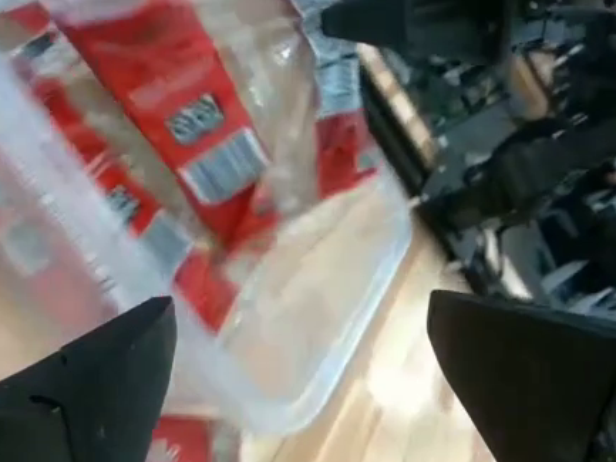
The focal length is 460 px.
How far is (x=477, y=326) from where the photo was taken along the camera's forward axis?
89mm

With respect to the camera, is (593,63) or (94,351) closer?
(94,351)

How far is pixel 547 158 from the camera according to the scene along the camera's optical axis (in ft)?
1.930

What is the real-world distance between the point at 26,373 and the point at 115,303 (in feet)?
0.346

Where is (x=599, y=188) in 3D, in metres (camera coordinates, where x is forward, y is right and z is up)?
(0.574, 0.338, 0.050)

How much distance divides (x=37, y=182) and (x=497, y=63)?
0.215 meters

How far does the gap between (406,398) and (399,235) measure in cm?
27.6

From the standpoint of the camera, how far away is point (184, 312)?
14.2 centimetres

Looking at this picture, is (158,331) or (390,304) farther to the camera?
(390,304)

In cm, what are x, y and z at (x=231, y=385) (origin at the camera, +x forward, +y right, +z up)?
(14.6, -2.5, -5.0)

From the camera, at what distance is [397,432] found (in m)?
0.450

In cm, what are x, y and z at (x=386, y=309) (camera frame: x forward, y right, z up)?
(51.1, 8.3, -8.5)

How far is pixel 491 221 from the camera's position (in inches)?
25.09

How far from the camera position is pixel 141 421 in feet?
0.267

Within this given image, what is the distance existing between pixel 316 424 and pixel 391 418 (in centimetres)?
10.8

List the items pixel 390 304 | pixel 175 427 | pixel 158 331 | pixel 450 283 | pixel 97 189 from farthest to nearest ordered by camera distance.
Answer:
pixel 450 283
pixel 390 304
pixel 175 427
pixel 97 189
pixel 158 331

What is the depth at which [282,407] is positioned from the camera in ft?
0.517

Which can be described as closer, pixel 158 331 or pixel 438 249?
pixel 158 331

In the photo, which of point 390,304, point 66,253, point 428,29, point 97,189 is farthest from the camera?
point 390,304

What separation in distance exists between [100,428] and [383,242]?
207 mm

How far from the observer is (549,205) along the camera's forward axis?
1.962ft

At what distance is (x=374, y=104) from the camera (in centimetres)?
62.7

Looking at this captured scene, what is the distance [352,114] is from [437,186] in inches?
17.55
